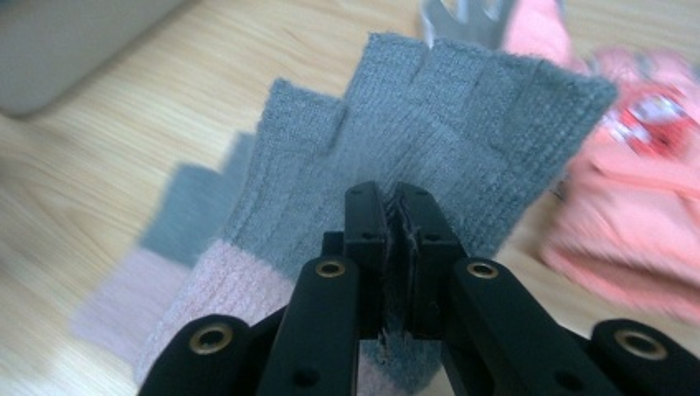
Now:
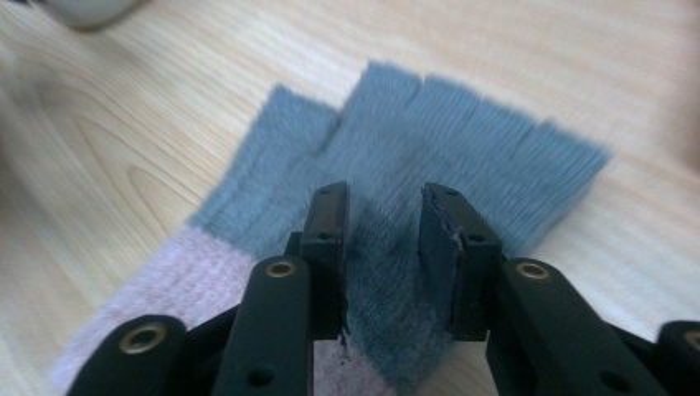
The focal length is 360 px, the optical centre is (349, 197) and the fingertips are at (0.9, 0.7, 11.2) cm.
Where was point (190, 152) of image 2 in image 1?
[116, 196]
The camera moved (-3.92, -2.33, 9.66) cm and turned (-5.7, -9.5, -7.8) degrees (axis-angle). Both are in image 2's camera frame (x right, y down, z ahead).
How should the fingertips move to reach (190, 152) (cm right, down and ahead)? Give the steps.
In image 1: (116, 196)
Lens distortion: small
With the camera's turn undone = (116, 196) rotated by (5.7, 9.5, 7.8) degrees = (196, 136)
Parallax in y = 136 - 152 = -16 px
Pixels from centre = 136 - 197 = -61 px
Depth = (focal length * move down - pixels from centre * move ahead) / parallax = (360 * (-2.33) - (-61) * 9.66) / (-16) = (-838.8 - (-589.26)) / (-16) = -249.54 / (-16) = 15.6 cm
Right of the camera = (x - centre x) * depth / focal length = (190 - 349) * 15.6 / 360 = -6.9 cm
Down from the camera = (y - centre y) * depth / focal length = (152 - 197) * 15.6 / 360 = -1.9 cm
From the fingertips = (right, down, depth) - fingertips = (-6.9, -1.9, 15.6) - (0.9, 0.7, 11.2) = (-7.8, -2.6, 4.4) cm
Between the fingers? no
